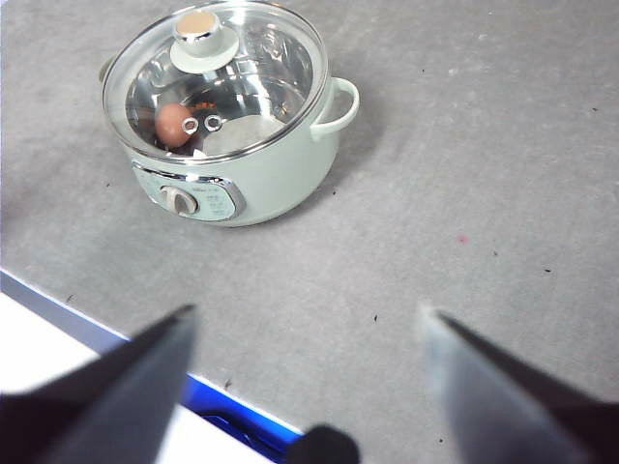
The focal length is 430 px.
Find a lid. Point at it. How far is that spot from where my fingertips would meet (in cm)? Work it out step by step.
Where the fingertips would meet: pixel (320, 335), depth ≈ 12.3 cm
Lid: pixel (218, 81), depth ≈ 52.8 cm
Ahead = object depth − fingertip depth = 52.8 − 12.3 = 40.5 cm
Right of the fingertips ≈ -12.1 cm
Down from the fingertips ≈ -21.0 cm
Total distance = √(ahead² + right² + down²) = √(40.5² + (-12.1)² + (-21.0)²) = 47.2 cm
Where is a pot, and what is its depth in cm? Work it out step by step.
Location: (262, 185)
Opposite edges: (134, 174), (325, 47)
Span in pixels = √((325 − 134)² + (174 − 47)²) = 229 px
Real span ≈ 23.9 cm
Distance from the camera = focal length × real span ÷ span in pixels = 430 × 23.9 ÷ 229 = 44.9 cm
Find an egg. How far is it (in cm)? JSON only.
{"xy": [172, 125], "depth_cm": 49.3}
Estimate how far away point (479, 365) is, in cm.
9.7
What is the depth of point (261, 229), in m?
0.513
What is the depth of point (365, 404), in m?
0.408
